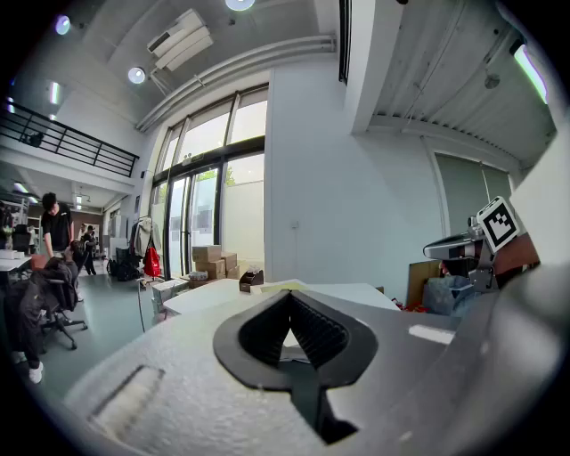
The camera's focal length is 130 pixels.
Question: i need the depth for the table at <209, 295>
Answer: 2.3ft

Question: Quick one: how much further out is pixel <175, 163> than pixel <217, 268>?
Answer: 4.2ft

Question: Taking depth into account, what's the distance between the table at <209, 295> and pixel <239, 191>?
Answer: 5.6ft

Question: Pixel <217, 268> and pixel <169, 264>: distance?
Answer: 7.2ft

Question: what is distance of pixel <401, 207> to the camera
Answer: 4.1ft

